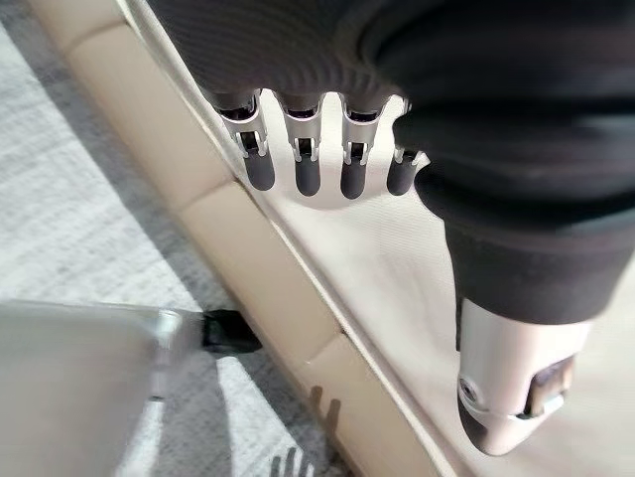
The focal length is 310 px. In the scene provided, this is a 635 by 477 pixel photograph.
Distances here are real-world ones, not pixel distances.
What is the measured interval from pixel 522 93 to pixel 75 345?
0.662ft

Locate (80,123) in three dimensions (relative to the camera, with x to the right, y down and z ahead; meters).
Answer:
(-0.449, -0.248, 0.574)

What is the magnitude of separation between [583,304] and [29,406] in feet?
0.68

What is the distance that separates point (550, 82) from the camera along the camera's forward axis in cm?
4.3

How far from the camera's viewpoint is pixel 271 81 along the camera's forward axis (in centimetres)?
8.0

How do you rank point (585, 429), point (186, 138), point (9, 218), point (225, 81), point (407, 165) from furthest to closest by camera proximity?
point (9, 218) > point (186, 138) > point (585, 429) > point (407, 165) > point (225, 81)

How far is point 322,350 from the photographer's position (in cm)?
36.7

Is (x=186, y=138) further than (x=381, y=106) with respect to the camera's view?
Yes

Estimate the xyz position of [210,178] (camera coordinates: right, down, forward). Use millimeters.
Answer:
(-134, -94, 371)

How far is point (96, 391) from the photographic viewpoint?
157 mm

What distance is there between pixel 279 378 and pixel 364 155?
0.52m

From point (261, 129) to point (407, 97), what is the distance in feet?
0.28

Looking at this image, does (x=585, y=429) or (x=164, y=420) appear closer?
(x=585, y=429)

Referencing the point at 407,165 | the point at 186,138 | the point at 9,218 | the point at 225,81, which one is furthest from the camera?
the point at 9,218

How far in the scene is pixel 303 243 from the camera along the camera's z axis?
35.3 centimetres

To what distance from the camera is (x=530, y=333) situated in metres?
0.08

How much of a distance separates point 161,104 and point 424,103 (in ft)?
1.33

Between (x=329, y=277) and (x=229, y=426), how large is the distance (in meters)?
0.36

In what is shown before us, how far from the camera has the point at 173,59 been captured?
0.35 meters

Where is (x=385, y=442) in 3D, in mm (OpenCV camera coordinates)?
(72, 213, 357)

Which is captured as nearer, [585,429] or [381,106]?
[381,106]

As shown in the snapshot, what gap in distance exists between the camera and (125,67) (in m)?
0.37

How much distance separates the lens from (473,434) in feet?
0.44
